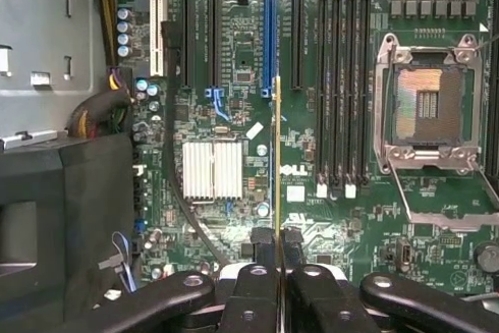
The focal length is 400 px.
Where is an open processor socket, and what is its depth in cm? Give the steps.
Position in the image: (429, 103)
Edges: (374, 141), (479, 123)
Size in pixels = sqrt((479 - 374)^2 + (141 - 123)^2) = 107 px
Physical size: about 7.7 cm
Depth = focal length * physical size / size in pixels = 400 * 7.7 / 107 = 28.8 cm
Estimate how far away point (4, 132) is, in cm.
18.7
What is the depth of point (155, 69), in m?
0.290
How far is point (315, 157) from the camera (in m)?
0.301
